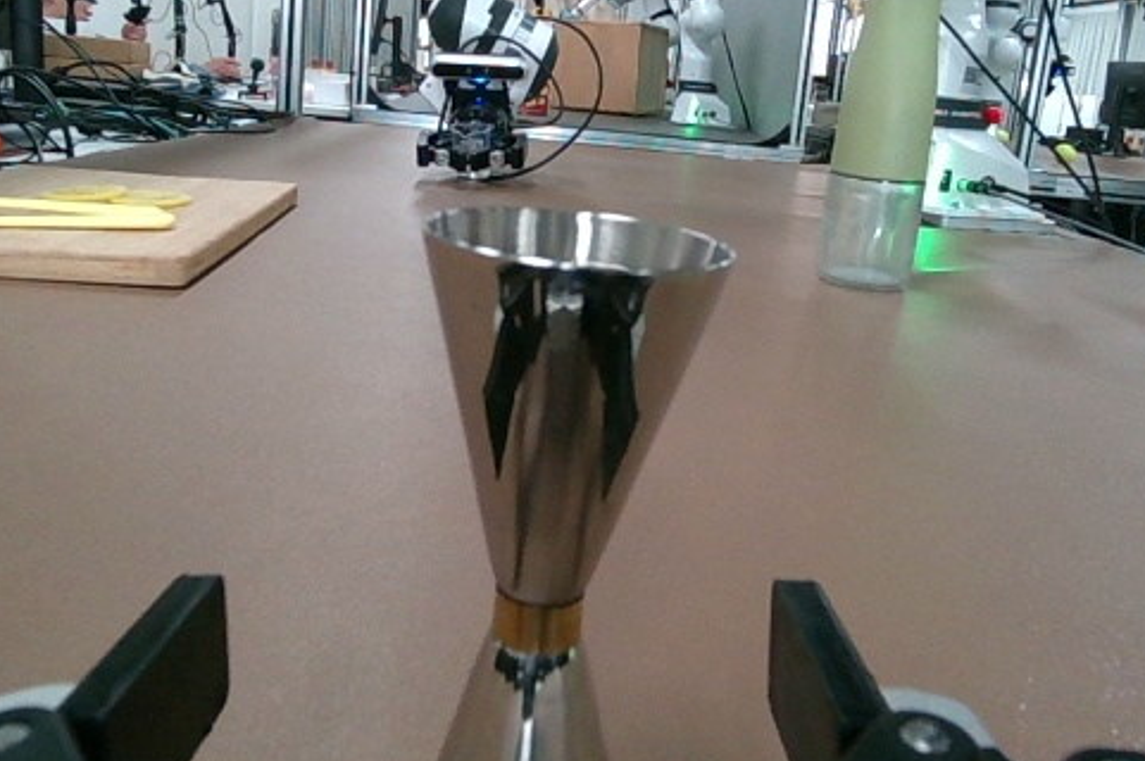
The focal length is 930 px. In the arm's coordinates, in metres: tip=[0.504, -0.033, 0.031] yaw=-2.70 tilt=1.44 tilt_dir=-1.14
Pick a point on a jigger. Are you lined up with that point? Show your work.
Jigger: pixel (577, 315)
Going straight down, the gripper lands at: (501, 596)
Offset right in the image ≈ 0.009 m
Offset up in the image ≈ -0.026 m (as if seen from straight overhead; perspective puts the point's pixel above the landing spot)
Image right, in the arm's axes = (cos(yaw), sin(yaw)) = (cos(-2.70), sin(-2.70)) = (-0.904, -0.427)
Image up, in the arm's axes = (-sin(yaw), cos(yaw)) = (0.427, -0.904)
Move = offset right × image right + offset up × image up = 0.009 × (-0.904, -0.427) + (-0.026) × (0.427, -0.904) = (-0.019, 0.020) m
Goal = tip + move = (0.504, -0.033) + (-0.019, 0.020) = (0.485, -0.013) m
Length of the move = √((-0.019)² + 0.020²) = 0.028 m
Lined up (within 0.02 m)? 0.028 ≥ 0.02, so no
